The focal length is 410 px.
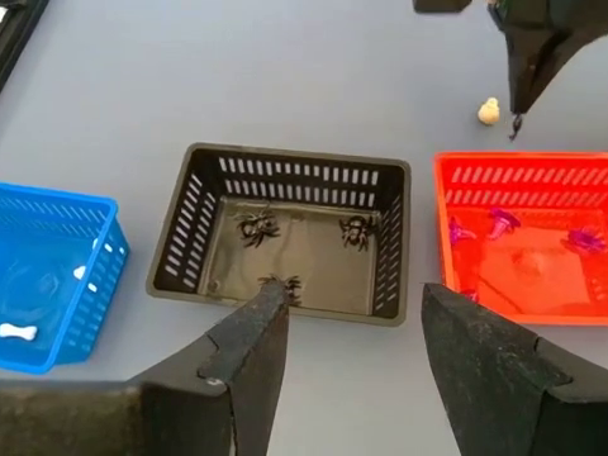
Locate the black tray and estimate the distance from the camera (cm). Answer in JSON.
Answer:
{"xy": [276, 234], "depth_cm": 31.5}

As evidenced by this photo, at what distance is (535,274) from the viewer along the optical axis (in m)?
0.291

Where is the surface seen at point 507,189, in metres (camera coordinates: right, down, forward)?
(0.147, -0.028, 0.294)

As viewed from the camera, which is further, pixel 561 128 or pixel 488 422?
pixel 561 128

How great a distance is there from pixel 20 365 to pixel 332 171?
22.1 cm

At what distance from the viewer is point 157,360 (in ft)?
0.917

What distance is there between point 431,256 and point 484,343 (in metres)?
0.241

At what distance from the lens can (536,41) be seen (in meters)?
0.259

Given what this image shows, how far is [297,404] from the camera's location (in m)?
0.263

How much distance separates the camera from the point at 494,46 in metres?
0.389

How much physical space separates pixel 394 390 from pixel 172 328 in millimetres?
157

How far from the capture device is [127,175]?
0.347 meters

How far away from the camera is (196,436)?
5.0 centimetres

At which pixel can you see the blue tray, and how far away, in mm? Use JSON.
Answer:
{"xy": [5, 274], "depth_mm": 309}

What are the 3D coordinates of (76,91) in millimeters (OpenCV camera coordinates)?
(-217, -130, 391)

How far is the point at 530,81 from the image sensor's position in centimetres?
28.4

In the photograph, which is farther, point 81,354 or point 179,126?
point 179,126

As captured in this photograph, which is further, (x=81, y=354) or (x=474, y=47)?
(x=474, y=47)

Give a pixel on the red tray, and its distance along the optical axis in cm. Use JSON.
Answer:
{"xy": [556, 241], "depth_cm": 30.1}

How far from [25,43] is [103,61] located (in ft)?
0.305
